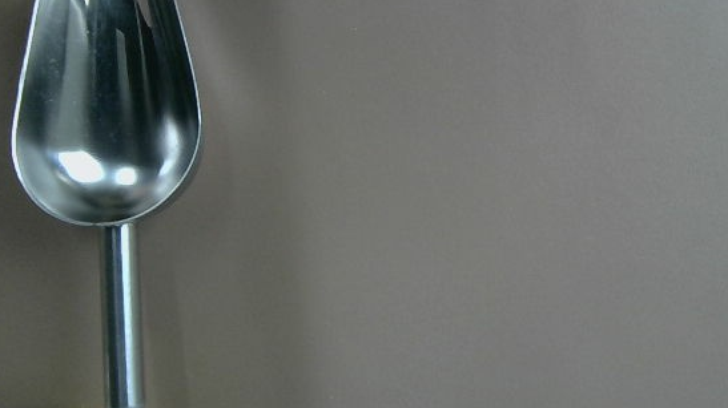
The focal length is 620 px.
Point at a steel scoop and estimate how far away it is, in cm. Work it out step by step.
Location: (108, 91)
Edge pixels: (15, 169), (176, 192)
Size in pixels = √((176 − 15)² + (192 − 169)²) = 163 px
Real size ≈ 8.1 cm
Distance from the camera = focal length × real size / size in pixels = 620 × 8.1 / 163 = 30.8 cm
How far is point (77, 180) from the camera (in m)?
0.321
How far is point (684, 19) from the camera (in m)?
0.346
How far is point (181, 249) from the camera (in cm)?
35.5
